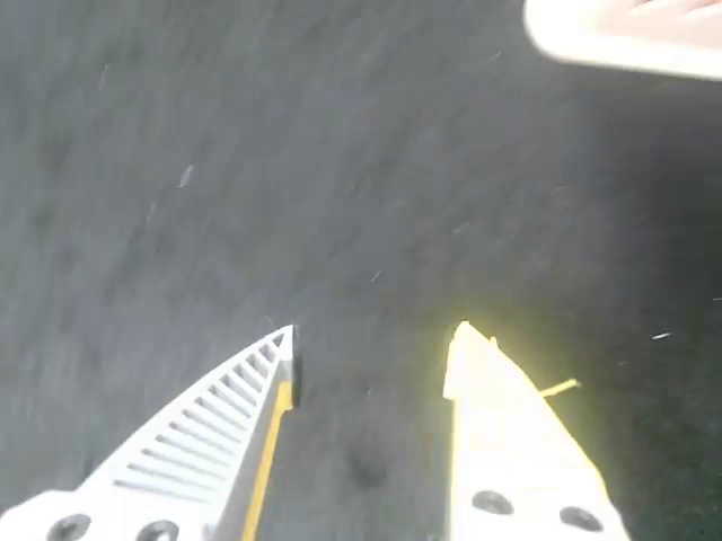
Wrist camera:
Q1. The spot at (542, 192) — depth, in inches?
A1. ~7.4 inches

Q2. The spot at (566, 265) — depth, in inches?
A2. ~7.3 inches

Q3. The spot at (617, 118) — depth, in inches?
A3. ~7.4 inches

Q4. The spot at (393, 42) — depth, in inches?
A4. ~7.8 inches

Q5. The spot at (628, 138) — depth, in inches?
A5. ~7.4 inches

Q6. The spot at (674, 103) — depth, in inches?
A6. ~7.3 inches

